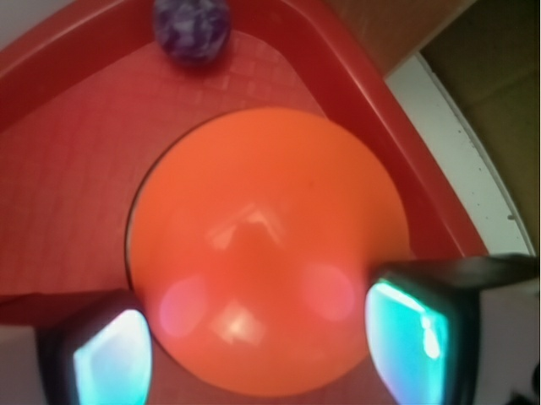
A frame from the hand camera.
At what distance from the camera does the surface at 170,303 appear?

64 mm

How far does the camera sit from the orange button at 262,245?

64 mm

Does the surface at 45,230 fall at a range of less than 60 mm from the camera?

No

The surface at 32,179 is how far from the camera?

95 mm

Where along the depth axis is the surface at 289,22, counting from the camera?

100 mm

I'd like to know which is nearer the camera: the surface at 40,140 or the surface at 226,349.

The surface at 226,349

